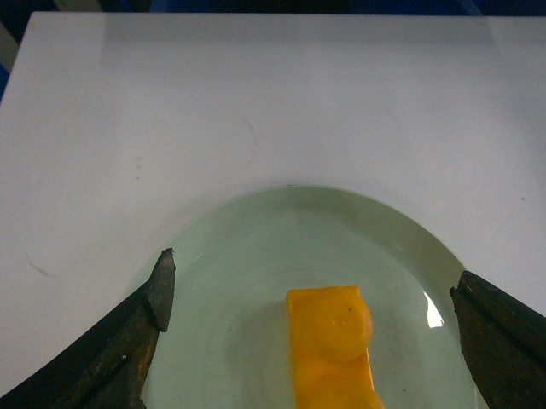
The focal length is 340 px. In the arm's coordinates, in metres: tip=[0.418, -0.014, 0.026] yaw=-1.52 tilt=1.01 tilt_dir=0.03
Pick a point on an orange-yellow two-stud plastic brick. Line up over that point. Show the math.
Orange-yellow two-stud plastic brick: at (333, 349)
Going straight down, the gripper lands at: (304, 308)
Gap right in the picture: about 0.009 m
Gap up in the picture: about -0.014 m
Picture right, in the arm's axes = (cos(yaw), sin(yaw)) = (cos(-1.52), sin(-1.52)) = (0.051, -0.999)
Picture up, in the arm's axes = (-sin(yaw), cos(yaw)) = (0.999, 0.051)
Move = gap right * picture right + gap up * picture up = 0.009 * (0.051, -0.999) + (-0.014) * (0.999, 0.051) = (-0.014, -0.010) m
Target = tip + move = (0.418, -0.014) + (-0.014, -0.010) = (0.404, -0.024) m
Distance to move = sqrt((-0.014)^2 + (-0.010)^2) = 0.017 m
Already lined up (within 0.02 m)? 0.017 < 0.02, so yes
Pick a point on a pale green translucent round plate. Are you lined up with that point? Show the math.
Pale green translucent round plate: at (257, 247)
Going straight down, the gripper lands at: (304, 308)
Gap right in the picture: about -0.021 m
Gap up in the picture: about 0.043 m
Picture right, in the arm's axes = (cos(yaw), sin(yaw)) = (cos(-1.52), sin(-1.52)) = (0.051, -0.999)
Picture up, in the arm's axes = (-sin(yaw), cos(yaw)) = (0.999, 0.051)
Move = gap right * picture right + gap up * picture up = -0.021 * (0.051, -0.999) + 0.043 * (0.999, 0.051) = (0.042, 0.023) m
Target = tip + move = (0.418, -0.014) + (0.042, 0.023) = (0.460, 0.009) m
Distance to move = sqrt(0.042^2 + 0.023^2) = 0.048 m
Lined up (within 0.02 m)? 0.048 >= 0.02, so no
